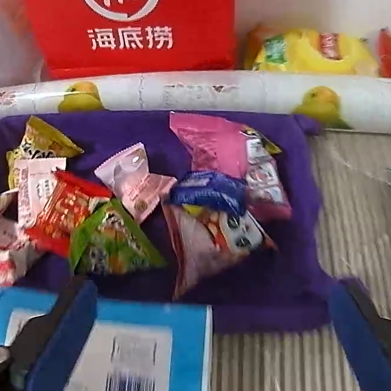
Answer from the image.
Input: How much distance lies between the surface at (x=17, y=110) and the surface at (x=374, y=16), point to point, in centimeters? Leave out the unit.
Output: 47.5
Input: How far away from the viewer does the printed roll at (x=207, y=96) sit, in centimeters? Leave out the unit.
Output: 35.1
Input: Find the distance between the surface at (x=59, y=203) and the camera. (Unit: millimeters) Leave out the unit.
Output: 297
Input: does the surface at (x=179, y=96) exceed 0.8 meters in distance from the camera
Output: no
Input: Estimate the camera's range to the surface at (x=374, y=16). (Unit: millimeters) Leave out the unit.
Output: 420
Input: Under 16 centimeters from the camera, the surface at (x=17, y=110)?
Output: no
